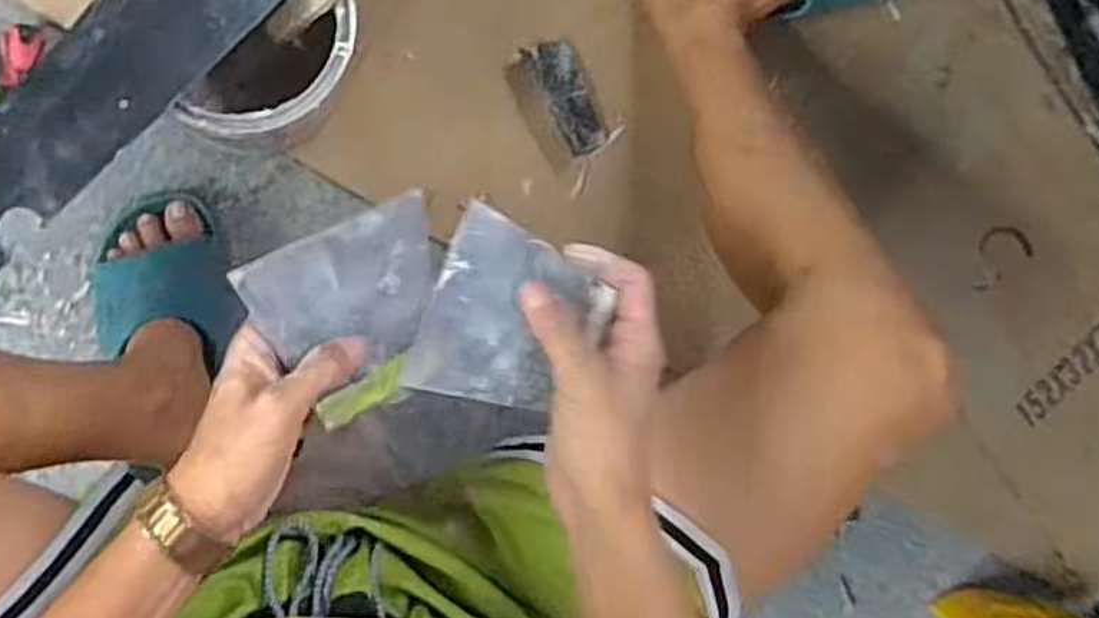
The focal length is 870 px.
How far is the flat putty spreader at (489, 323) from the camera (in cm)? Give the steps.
Endpoints: (483, 201), (406, 391)
Physical size ≈ 11.4 cm
Size in pixels = √((483 − 406)² + (391 − 201)²) = 205 px
Distance from the camera = focal length × physical size / size in pixels = 870 × 11.4 / 205 = 48.4 cm
